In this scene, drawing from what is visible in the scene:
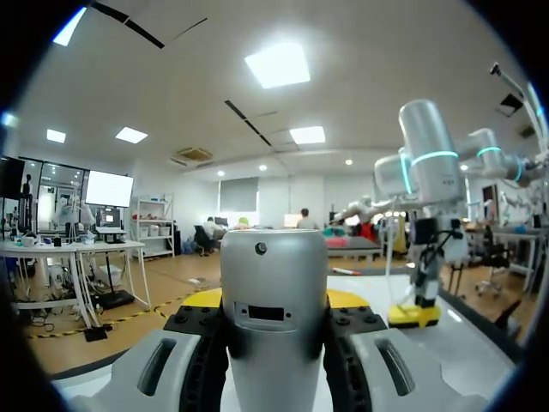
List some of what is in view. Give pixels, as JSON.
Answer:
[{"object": "probe", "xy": [274, 318]}]

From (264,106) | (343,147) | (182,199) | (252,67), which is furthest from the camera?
(182,199)

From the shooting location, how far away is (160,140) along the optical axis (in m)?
2.95

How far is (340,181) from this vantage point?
490.8cm

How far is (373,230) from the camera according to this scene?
3.91 meters

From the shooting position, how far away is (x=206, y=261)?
13.167 ft

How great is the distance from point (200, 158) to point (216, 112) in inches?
80.35

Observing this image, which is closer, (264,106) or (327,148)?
(264,106)

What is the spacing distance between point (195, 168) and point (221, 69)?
12.102ft

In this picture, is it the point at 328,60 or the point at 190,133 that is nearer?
the point at 328,60

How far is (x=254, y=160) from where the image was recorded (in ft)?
14.18

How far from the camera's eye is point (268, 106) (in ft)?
7.67

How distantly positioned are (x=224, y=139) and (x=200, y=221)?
9.941 feet

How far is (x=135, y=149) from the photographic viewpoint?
3.07 metres

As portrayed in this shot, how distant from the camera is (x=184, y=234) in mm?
4883

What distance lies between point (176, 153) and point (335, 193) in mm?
4324

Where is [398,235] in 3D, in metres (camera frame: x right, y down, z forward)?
(2.784, 0.545, 3.554)

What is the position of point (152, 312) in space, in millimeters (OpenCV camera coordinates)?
(-1348, 1063, 1367)
